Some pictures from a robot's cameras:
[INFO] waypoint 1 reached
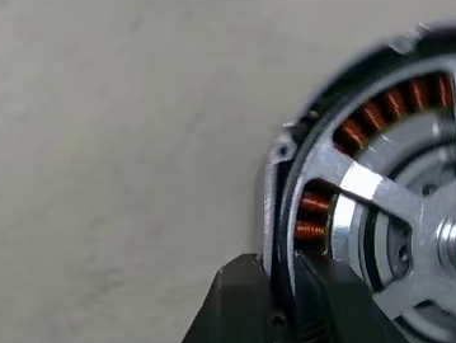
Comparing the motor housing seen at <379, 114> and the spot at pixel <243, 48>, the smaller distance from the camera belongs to the motor housing seen at <379, 114>.
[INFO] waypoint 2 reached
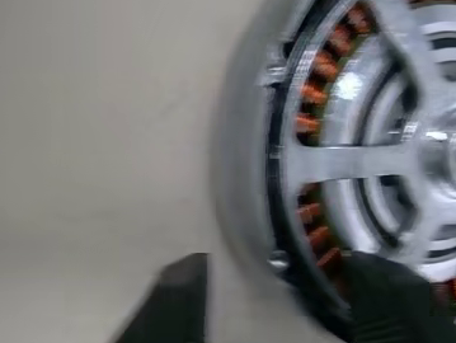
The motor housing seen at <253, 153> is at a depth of 10.1 cm.
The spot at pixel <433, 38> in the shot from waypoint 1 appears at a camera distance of 10.2 cm.
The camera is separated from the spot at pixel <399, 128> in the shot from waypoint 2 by 10.9 cm.
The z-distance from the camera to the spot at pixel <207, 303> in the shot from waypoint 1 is 7.8 cm.
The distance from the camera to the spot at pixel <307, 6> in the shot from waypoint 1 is 13.3 cm.
